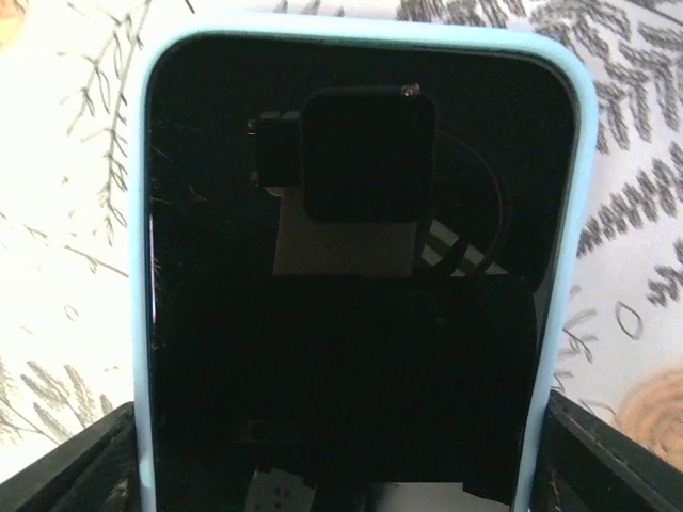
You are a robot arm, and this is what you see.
Pick the farther one: the point at (616, 355) or the point at (316, 83). Answer in JSON.
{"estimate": "point at (616, 355)"}
Depth to the point at (505, 444), please. Measure in centimeters. Answer in JSON.
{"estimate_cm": 8.8}
What is the distance between the camera and the point at (315, 482)? Measure in centimeters. Answer in JSON.
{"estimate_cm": 8.8}
What's the length of the vector from the point at (505, 444) to the point at (72, 362)? Measure in centimeters. Answer in JSON.
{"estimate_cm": 8.8}
how far away is the point at (251, 453) from the camera in this shot
Measure in centimeters. Answer in JSON.
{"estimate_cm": 8.7}
